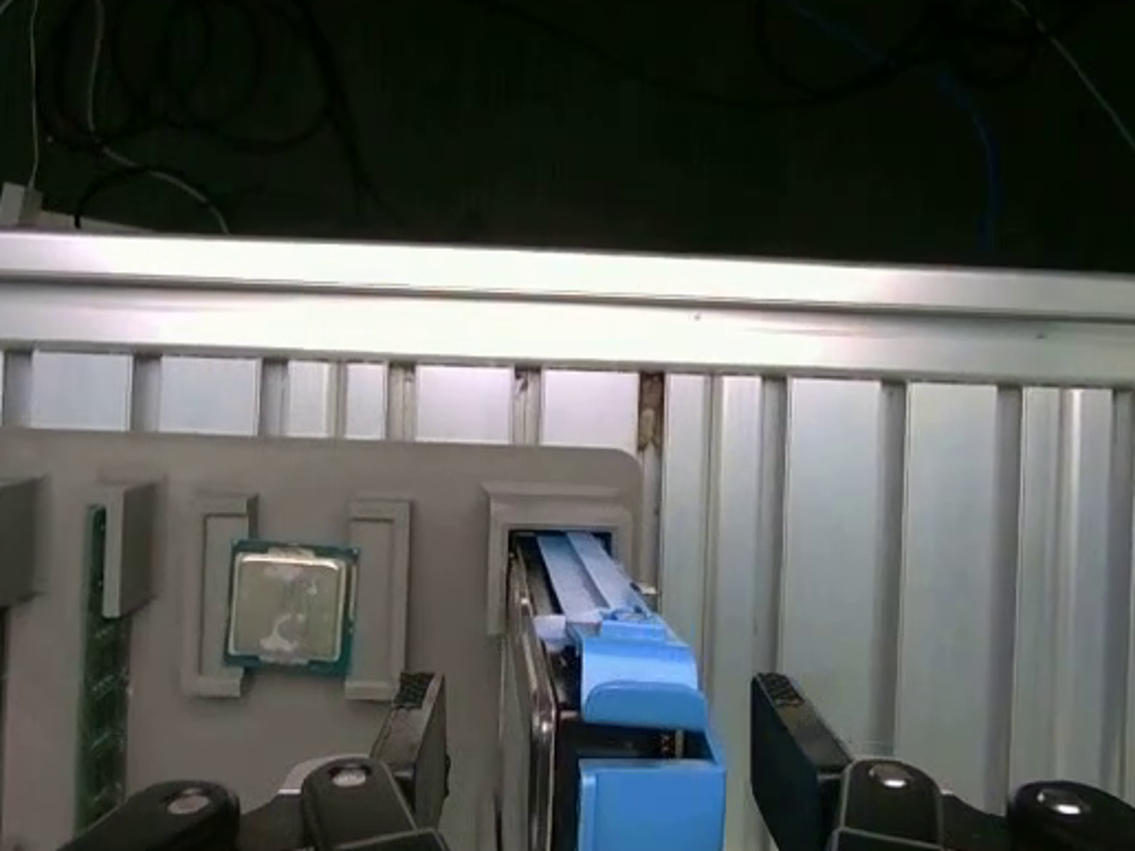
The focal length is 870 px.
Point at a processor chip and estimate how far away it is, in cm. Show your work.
Location: (295, 601)
Opposite edges: (226, 602), (354, 612)
Apparent size = sqrt((354 - 226)**2 + (612 - 602)**2) = 128 px
Real size ~ 3.7 cm
Distance from the camera = focal length * real size / apparent size = 870 * 3.7 / 128 = 25.1 cm
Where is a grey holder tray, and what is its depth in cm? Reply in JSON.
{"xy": [287, 478], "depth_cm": 26.3}
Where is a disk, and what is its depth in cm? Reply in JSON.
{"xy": [608, 706], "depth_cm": 11.6}
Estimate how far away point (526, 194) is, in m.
1.11
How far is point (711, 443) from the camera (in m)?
0.28
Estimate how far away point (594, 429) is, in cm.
27.8
